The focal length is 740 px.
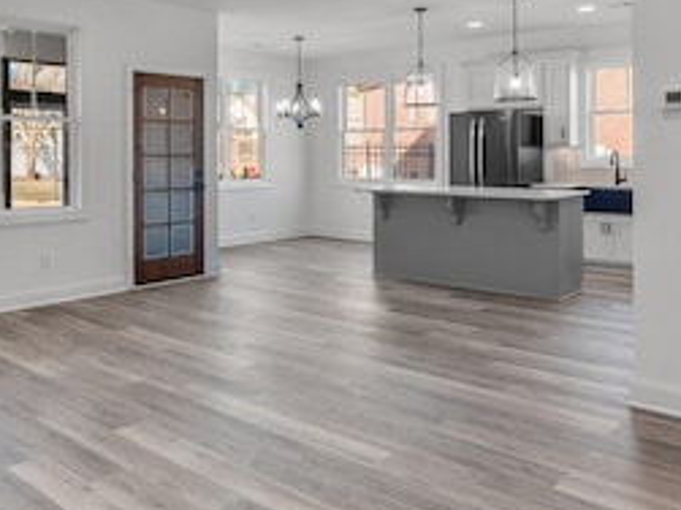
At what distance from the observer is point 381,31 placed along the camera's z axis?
8.89 meters

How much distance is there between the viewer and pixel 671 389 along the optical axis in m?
3.96

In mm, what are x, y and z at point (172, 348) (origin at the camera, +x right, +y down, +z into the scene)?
(-1093, 592, 4718)

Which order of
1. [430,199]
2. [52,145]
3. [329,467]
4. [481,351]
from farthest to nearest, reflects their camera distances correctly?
[430,199], [52,145], [481,351], [329,467]

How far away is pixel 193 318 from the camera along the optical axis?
18.3ft

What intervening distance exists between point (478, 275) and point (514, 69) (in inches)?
72.7

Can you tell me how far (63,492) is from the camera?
2.69 meters

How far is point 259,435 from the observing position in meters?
3.37

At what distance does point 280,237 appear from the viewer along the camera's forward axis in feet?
35.8

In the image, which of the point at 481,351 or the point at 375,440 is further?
the point at 481,351

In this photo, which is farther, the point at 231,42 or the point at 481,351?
the point at 231,42

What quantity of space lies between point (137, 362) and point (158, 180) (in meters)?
2.92

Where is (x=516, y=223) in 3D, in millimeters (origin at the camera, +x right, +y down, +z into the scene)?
(1447, -303, 6887)

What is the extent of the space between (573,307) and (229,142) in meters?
5.39

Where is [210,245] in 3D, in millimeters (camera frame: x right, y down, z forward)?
(-1355, -103, 7497)

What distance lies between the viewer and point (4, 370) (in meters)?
4.06

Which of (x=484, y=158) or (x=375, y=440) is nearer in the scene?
(x=375, y=440)

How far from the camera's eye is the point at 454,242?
286 inches

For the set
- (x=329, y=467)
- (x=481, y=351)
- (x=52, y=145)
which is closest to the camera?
(x=329, y=467)

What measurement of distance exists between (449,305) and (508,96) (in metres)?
1.86

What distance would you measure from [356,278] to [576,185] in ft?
10.5

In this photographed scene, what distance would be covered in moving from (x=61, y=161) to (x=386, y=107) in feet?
18.1

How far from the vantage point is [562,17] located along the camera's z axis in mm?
8306
